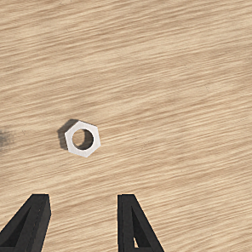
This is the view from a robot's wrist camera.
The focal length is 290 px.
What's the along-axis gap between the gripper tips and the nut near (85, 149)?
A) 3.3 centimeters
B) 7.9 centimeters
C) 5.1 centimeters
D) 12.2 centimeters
D
